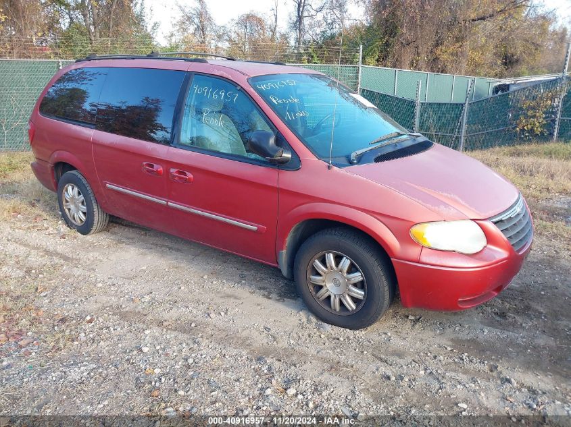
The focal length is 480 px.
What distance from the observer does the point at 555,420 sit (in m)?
2.62

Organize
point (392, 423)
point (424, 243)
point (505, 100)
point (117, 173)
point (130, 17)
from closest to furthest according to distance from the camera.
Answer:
point (392, 423), point (424, 243), point (117, 173), point (505, 100), point (130, 17)

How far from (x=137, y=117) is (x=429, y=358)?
3.30 m

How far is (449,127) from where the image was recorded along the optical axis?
44.2 feet

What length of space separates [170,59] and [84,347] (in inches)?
108

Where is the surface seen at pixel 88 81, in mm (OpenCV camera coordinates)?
(-2092, -1402, 5113)

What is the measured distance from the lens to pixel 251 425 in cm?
259

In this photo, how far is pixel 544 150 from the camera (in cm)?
1035

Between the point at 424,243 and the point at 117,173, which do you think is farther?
the point at 117,173

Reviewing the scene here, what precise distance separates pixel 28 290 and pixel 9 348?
92cm

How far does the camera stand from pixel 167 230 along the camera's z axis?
183 inches

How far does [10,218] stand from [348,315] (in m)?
4.63

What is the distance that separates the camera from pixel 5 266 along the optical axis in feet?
15.2

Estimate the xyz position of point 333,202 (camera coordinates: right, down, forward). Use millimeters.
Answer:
(338, -81, 3383)

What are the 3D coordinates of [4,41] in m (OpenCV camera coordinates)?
(-8.43, -5.17, 14.41)

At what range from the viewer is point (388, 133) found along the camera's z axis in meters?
4.19

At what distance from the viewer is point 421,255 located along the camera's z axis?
123 inches

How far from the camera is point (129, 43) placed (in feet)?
47.4

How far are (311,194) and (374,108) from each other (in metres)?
1.64

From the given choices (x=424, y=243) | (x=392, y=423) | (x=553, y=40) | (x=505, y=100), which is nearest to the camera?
(x=392, y=423)

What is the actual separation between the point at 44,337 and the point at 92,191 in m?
2.13

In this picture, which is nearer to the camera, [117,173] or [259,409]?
[259,409]

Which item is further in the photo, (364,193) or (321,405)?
(364,193)
